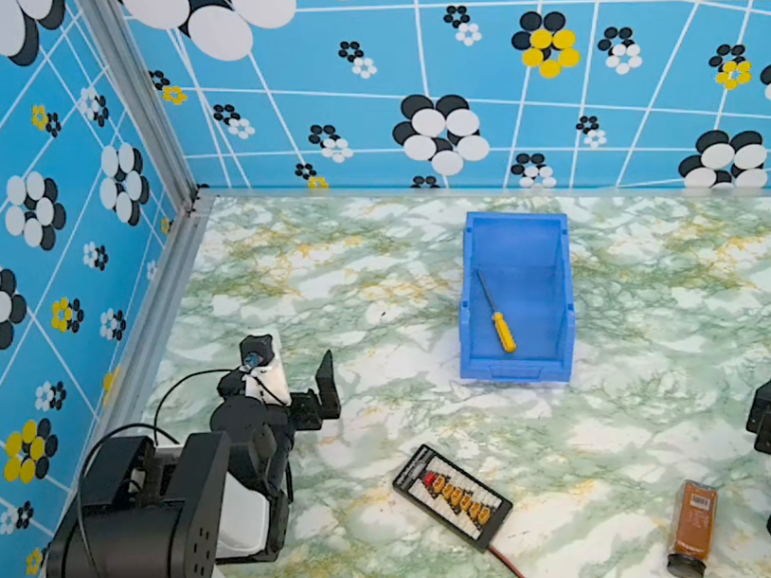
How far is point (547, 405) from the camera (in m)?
0.973
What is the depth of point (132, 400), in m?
1.002
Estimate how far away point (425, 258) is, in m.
1.145
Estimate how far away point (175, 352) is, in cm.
102.7
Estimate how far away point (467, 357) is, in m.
0.936
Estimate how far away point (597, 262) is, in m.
1.132
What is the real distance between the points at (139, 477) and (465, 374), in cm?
48.7
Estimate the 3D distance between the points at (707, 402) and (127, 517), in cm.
74.9
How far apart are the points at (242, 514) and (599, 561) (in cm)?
43.3
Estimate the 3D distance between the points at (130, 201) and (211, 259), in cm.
15.2
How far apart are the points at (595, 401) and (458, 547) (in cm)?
27.1
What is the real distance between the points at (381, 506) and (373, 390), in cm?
16.5
